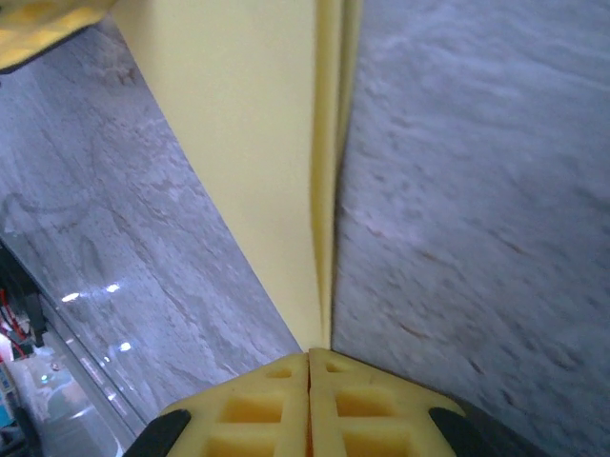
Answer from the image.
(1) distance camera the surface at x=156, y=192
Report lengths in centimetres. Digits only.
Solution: 12.4
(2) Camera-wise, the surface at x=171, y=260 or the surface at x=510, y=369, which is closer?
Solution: surface at x=510, y=369
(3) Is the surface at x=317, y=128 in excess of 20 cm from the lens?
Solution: No
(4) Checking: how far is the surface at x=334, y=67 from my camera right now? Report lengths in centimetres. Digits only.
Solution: 6.7
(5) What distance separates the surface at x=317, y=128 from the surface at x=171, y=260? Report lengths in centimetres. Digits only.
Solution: 8.3
